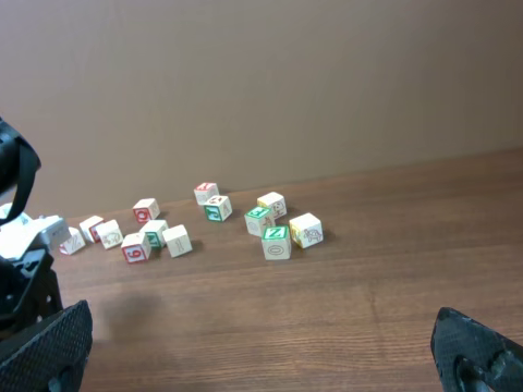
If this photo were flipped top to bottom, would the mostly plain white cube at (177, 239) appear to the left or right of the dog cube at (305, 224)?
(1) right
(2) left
2

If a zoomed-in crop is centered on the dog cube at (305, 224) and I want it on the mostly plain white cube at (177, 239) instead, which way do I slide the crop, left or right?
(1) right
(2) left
2

